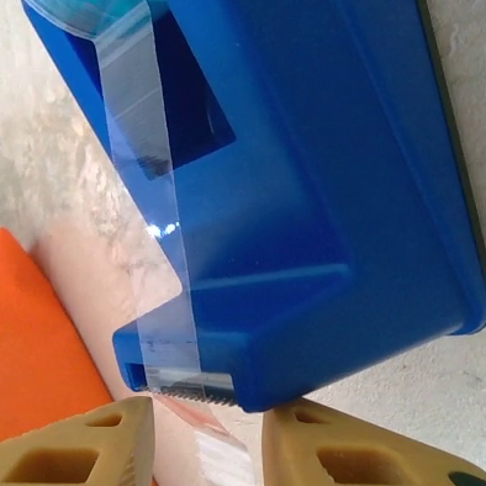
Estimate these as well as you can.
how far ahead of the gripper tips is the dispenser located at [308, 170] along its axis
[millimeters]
8 millimeters
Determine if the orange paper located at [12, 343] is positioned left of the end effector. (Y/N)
Y
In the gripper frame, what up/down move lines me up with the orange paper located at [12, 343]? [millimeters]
Down: 92 millimeters
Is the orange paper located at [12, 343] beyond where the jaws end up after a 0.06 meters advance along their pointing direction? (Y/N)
Y
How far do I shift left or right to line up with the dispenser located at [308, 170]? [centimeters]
Right: 1.6 centimeters
